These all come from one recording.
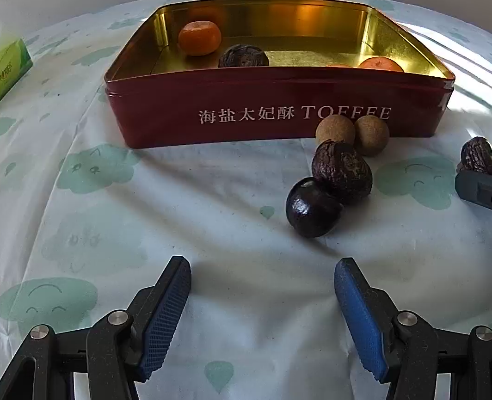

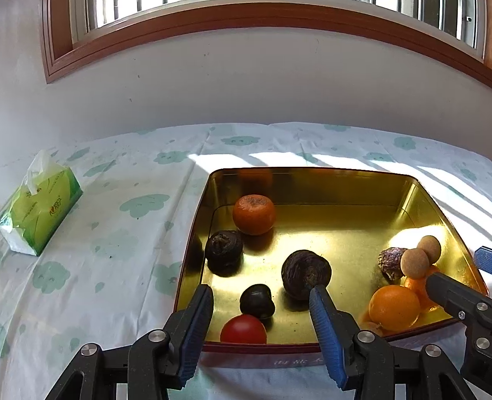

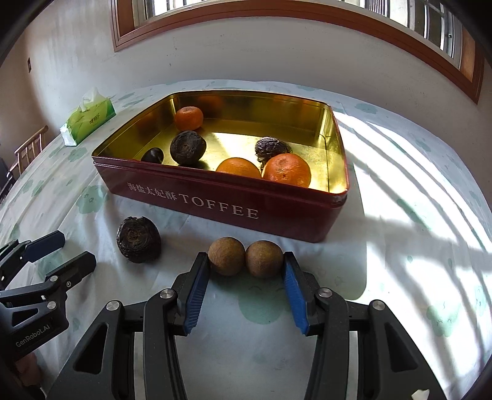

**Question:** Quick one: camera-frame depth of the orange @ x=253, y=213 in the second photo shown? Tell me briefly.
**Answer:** About 21.9 cm from the camera.

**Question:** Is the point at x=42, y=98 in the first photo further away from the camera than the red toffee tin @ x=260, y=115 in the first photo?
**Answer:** Yes

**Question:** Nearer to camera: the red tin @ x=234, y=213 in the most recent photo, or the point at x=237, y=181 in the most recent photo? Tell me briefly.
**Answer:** It's the point at x=237, y=181 in the most recent photo.

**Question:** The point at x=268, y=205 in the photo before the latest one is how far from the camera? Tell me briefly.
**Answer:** Approximately 22.4 cm.

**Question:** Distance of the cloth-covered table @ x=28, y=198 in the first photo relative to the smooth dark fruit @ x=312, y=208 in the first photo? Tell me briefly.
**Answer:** Close to 18.4 cm.

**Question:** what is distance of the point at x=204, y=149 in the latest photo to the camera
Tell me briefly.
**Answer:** Maybe 18.4 cm.

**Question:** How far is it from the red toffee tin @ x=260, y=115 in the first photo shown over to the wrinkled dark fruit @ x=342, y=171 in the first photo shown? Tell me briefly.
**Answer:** The distance is about 6.2 cm.

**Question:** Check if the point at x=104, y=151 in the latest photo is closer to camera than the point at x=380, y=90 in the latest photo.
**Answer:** Yes

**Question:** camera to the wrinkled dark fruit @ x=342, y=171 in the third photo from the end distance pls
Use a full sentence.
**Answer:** The wrinkled dark fruit @ x=342, y=171 in the third photo from the end sits about 13.2 cm away.

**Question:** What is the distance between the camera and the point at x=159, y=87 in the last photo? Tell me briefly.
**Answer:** It's about 45.6 cm away.

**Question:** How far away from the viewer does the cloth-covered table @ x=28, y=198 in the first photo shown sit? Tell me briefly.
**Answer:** 15.5 cm.

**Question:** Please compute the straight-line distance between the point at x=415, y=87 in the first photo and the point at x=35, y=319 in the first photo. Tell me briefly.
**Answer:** roughly 25.5 cm

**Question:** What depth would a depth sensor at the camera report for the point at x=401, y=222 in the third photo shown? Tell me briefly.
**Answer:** It's roughly 14.1 cm from the lens.

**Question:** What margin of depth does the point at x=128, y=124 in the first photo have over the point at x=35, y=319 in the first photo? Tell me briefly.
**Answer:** The gap is 5.6 cm.

